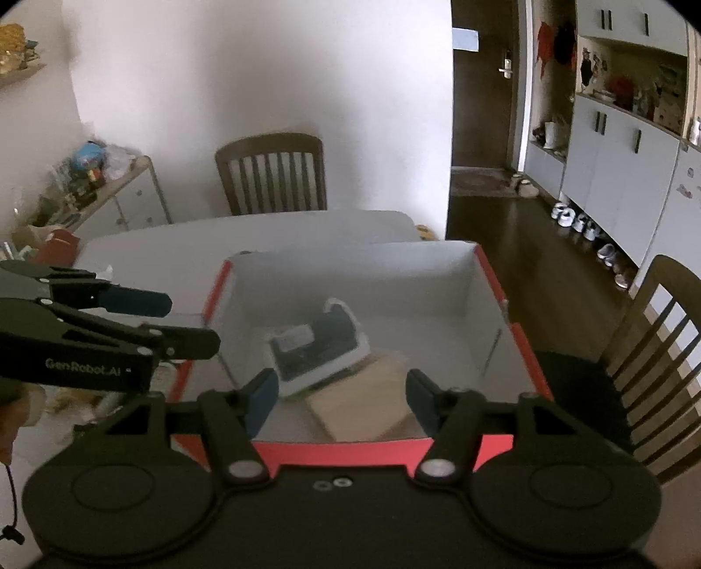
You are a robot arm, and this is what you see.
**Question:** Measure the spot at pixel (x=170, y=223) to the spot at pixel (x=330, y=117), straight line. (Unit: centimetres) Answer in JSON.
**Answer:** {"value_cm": 89.8}

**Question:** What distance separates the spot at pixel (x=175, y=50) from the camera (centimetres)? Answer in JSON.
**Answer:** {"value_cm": 87.9}

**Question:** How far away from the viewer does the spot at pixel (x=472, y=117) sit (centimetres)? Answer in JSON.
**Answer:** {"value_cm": 245.9}

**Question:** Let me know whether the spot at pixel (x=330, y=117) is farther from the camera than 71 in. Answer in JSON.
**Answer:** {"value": false}

